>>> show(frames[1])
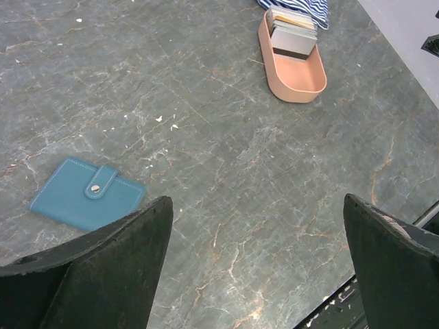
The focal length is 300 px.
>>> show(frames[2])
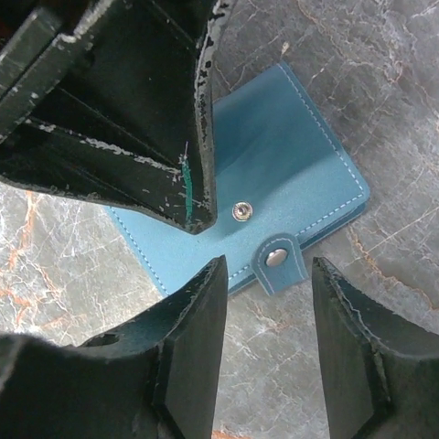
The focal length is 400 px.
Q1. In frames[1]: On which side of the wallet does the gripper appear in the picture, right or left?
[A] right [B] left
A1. [A]

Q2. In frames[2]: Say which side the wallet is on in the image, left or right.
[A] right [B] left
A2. [A]

